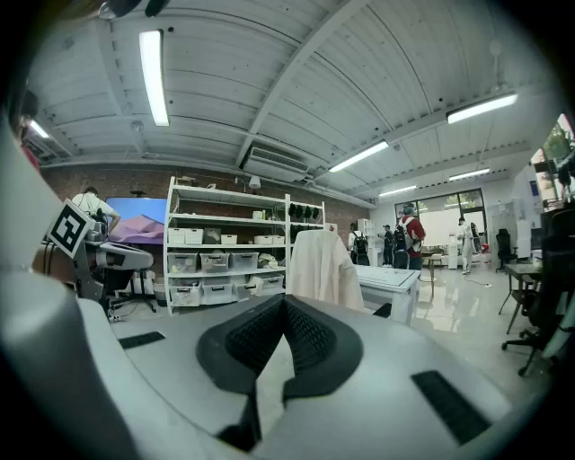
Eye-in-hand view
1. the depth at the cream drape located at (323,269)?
65 centimetres
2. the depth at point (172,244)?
163 centimetres
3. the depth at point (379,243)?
539 centimetres
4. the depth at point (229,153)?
261 centimetres
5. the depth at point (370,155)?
265 centimetres
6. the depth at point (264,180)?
313 centimetres
